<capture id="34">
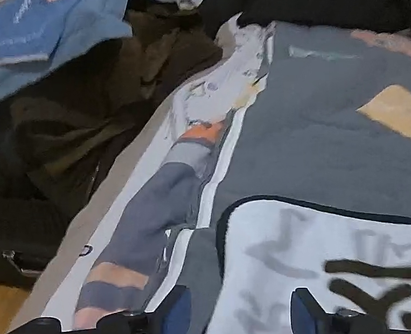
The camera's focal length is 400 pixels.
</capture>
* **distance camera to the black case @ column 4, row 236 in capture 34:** 74.8 cm
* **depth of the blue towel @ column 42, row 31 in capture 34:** 60.5 cm
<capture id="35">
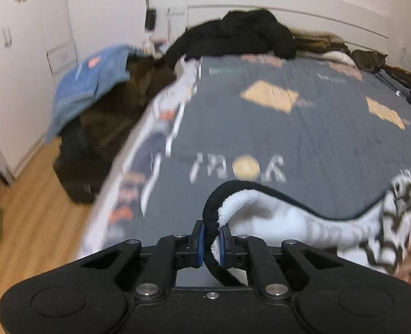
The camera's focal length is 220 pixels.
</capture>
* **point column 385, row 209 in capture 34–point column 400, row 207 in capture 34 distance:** 2.0 cm
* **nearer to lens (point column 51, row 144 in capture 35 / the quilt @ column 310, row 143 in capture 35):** the quilt @ column 310, row 143 in capture 35
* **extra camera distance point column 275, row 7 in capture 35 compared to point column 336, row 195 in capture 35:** 83.8 cm
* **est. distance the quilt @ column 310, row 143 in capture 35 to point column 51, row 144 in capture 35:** 175.5 cm
